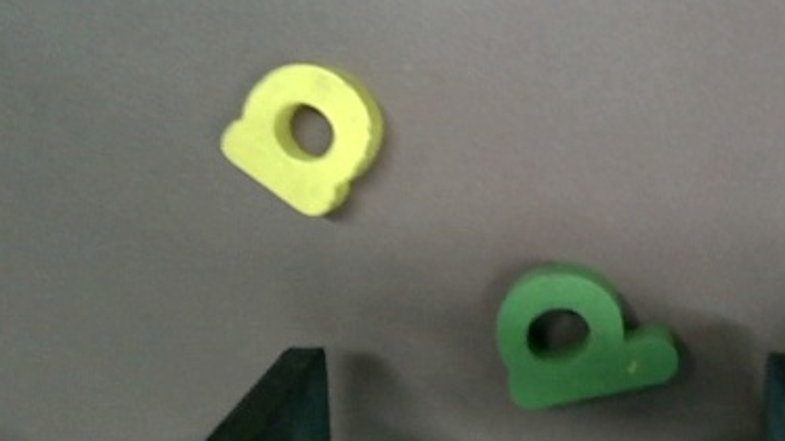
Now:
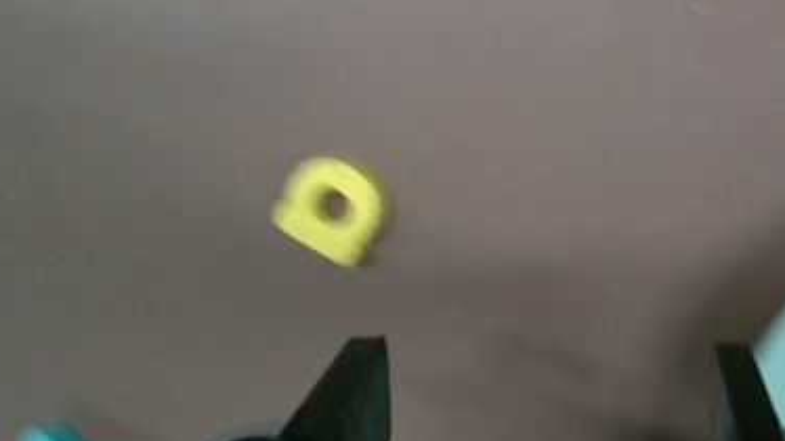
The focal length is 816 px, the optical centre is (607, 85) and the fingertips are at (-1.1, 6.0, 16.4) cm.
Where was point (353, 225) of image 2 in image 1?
[333, 162]
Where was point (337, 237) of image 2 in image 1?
[308, 178]
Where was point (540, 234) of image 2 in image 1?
[599, 201]
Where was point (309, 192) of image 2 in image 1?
[278, 111]
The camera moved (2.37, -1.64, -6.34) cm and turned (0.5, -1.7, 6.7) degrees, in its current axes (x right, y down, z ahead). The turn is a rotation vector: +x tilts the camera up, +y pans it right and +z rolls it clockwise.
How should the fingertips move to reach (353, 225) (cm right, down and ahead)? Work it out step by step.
Match in image 1: (333, 162)
Lens distortion: small
Without the rotation = (333, 162) rotated by (-0.5, 1.7, -6.7) degrees = (370, 198)
Disparity in y = 198 − 225 = -27 px
Pixels from centre = 198 − 85 = 113 px
Depth = (focal length × move down − pixels from centre × move ahead) / disparity = (816 × (-1.64) − 113 × (-6.34)) / (-27) = (-1338.24 − (-716.42)) / (-27) = -621.82 / (-27) = 23.0 cm
Right of the camera = (x − centre x) × depth / focal length = (353 − 607) × 23.0 / 816 = -7.2 cm
Down from the camera = (y − centre y) × depth / focal length = (225 − 85) × 23.0 / 816 = 3.9 cm
From the fingertips = (right, down, depth) − fingertips = (-7.2, 3.9, 23.0) − (-1.1, 6.0, 16.4) = (-6.1, -2.1, 6.6) cm
Is that point where the fingertips would close? no
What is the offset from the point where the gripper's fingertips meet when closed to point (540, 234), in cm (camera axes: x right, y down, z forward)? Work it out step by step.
Match in image 1: (599, 201)
Lens distortion: small
Without the rotation = (599, 201) rotated by (-0.5, 1.7, -6.7) degrees = (637, 207)
Disparity in x = 637 − 540 = 97 px
Pixels from centre = 637 − 607 = 30 px
Depth = (focal length × move right − pixels from centre × move ahead) / disparity = (816 × 2.37 − 30 × (-6.34)) / 97 = (1933.92 − (-190.2)) / 97 = 2124.12 / 97 = 21.9 cm
Right of the camera = (x − centre x) × depth / focal length = (540 − 607) × 21.9 / 816 = -1.8 cm
Down from the camera = (y − centre y) × depth / focal length = (234 − 85) × 21.9 / 816 = 4.0 cm
From the fingertips = (right, down, depth) − fingertips = (-1.8, 4.0, 21.9) − (-1.1, 6.0, 16.4) = (-0.7, -2.0, 5.5) cm
Is that point where the fingertips would close? no
